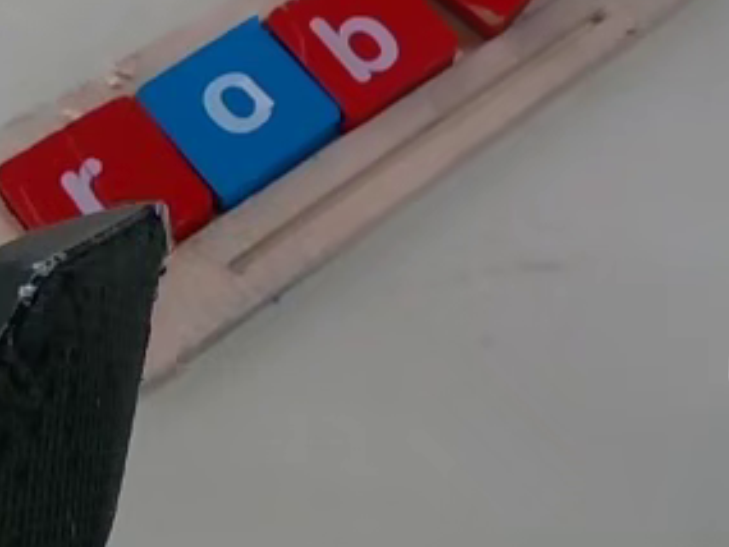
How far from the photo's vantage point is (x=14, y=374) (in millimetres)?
70

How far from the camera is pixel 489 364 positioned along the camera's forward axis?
188mm

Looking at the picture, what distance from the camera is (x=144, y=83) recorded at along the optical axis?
193mm

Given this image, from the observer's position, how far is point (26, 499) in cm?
7.1

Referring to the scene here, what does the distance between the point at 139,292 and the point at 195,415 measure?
0.284ft

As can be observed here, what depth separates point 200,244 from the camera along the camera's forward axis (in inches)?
7.36

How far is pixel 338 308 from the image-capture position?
7.44 inches

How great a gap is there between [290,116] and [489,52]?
4.6 cm

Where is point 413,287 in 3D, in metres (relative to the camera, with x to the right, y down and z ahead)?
(0.009, 0.002, 0.192)

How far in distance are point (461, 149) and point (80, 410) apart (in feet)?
0.434

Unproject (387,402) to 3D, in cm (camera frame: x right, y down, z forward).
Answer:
(0.4, 2.3, 18.4)

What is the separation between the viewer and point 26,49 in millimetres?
196

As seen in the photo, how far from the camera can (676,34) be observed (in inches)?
8.54

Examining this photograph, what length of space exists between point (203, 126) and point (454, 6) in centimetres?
6.0

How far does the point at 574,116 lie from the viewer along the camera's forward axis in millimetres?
208

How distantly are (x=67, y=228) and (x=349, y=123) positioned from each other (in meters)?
0.113

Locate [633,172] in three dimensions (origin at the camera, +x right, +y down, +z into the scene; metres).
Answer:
(0.055, -0.021, 0.204)

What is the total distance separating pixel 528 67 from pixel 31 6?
0.102 metres
